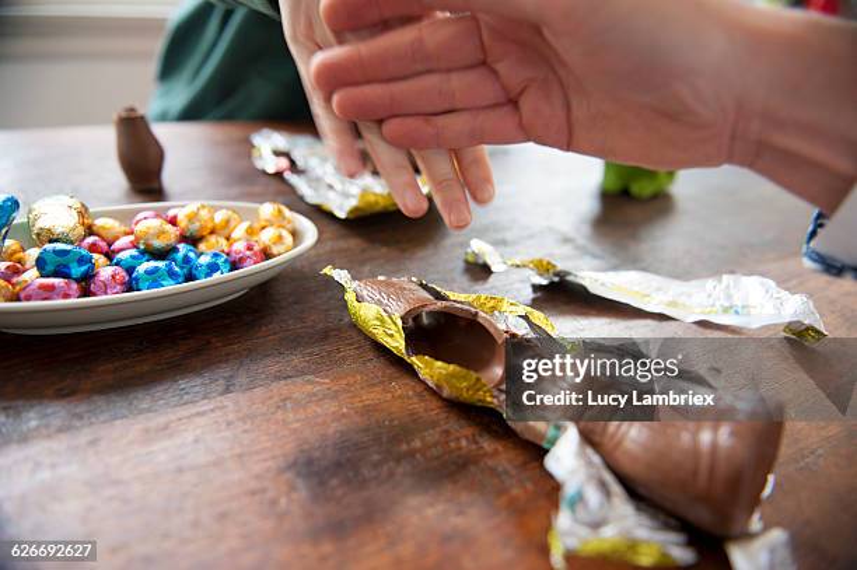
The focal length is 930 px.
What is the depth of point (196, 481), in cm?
38.4
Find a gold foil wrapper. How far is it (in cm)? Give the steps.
Position in the image: (321, 175)
Endpoints: (251, 140), (395, 210)
Size in pixels = √((395 − 251)² + (210 − 140)²) = 160 px
Actual size ≈ 11.6 cm
Depth = focal length × actual size / size in pixels = 930 × 11.6 / 160 = 67.4 cm
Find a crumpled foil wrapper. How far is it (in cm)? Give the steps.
Position in the image: (678, 293)
Endpoints: (465, 256), (821, 318)
Size in pixels = √((821 − 465)² + (318 − 256)²) = 361 px
Actual size ≈ 20.2 cm
Depth = focal length × actual size / size in pixels = 930 × 20.2 / 361 = 52.0 cm
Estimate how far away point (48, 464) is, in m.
0.389
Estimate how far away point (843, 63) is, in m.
0.433
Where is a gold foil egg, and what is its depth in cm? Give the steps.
Position in the image: (58, 220)
Endpoints: (27, 220), (90, 219)
Size in pixels = √((90 − 27)² + (220 − 219)²) = 63 px
Actual size ≈ 3.3 cm
Depth = focal length × actual size / size in pixels = 930 × 3.3 / 63 = 48.7 cm
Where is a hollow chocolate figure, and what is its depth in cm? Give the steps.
Position in the image: (139, 151)
Endpoints: (126, 107), (150, 191)
Size in pixels = √((150 − 126)² + (191 − 107)²) = 87 px
Actual size ≈ 6.0 cm
Depth = focal length × actual size / size in pixels = 930 × 6.0 / 87 = 64.1 cm
